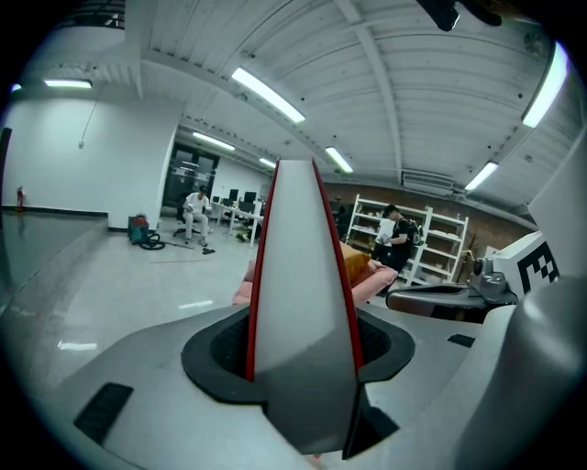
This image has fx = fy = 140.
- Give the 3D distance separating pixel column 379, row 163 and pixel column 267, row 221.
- 4.17 m.
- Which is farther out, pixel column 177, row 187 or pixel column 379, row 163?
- Pixel column 177, row 187.
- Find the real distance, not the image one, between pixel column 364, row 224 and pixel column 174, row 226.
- 5.22 m.
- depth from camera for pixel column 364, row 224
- 3.93 m.
